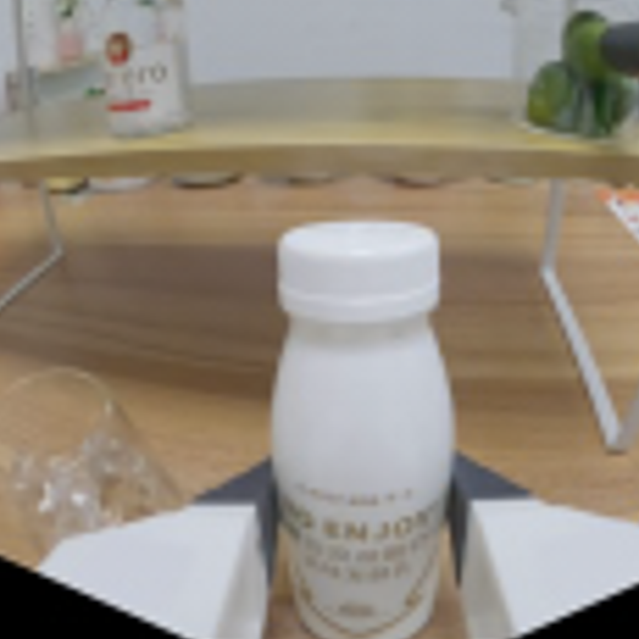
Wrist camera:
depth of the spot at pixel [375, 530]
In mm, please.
Roughly 106 mm.
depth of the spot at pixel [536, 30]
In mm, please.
Roughly 141 mm.
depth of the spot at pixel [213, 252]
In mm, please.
Roughly 453 mm.
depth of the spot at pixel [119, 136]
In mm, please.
Roughly 187 mm.
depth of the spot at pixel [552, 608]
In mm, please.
Roughly 58 mm.
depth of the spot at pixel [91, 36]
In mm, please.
Roughly 1309 mm.
